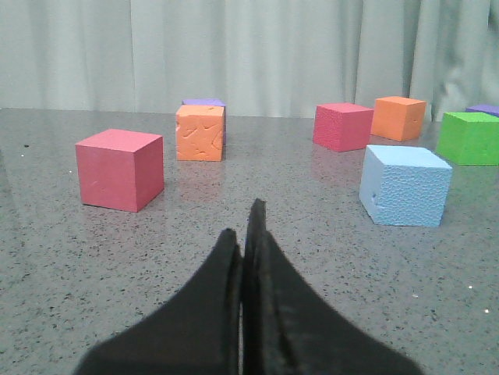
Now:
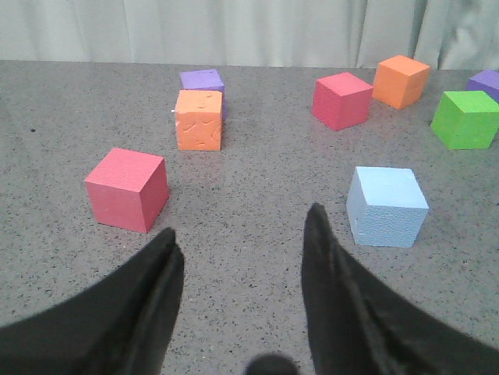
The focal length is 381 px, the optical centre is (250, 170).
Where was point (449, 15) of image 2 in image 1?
[436, 70]
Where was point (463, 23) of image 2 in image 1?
[450, 77]
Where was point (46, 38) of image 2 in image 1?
[55, 87]
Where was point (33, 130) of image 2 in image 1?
[26, 146]
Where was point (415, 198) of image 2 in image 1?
[435, 162]
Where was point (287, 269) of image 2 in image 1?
[298, 240]
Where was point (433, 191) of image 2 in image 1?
[450, 190]
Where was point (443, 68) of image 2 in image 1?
[437, 120]
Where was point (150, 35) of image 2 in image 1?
[156, 85]
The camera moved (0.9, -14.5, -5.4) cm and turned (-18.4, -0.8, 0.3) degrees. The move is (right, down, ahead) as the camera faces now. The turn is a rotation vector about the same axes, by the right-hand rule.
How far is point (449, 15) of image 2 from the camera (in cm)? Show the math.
Match in image 1: (436, 70)
Lens distortion: small
With the camera's turn undone = (436, 70) rotated by (18.4, 0.8, -0.3) degrees = (471, -81)
Parallax in y = -81 - 15 = -96 px
Pixels from centre = -81 - 170 = -251 px
Depth = (focal length * move down - pixels from centre * move ahead) / parallax = (381 * (-14.5) - (-251) * (-5.4)) / (-96) = (-5524.5 - 1355.4) / (-96) = -6879.9 / (-96) = 71.7 cm
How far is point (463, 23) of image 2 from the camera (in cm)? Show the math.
Match in image 1: (450, 77)
Lens distortion: small
With the camera's turn undone = (450, 77) rotated by (18.4, 0.8, -0.3) degrees = (486, -72)
Parallax in y = -72 - 23 = -95 px
Pixels from centre = -72 - 170 = -242 px
Depth = (focal length * move down - pixels from centre * move ahead) / parallax = (381 * (-14.5) - (-242) * (-5.4)) / (-95) = (-5524.5 - 1306.8) / (-95) = -6831.3 / (-95) = 71.9 cm
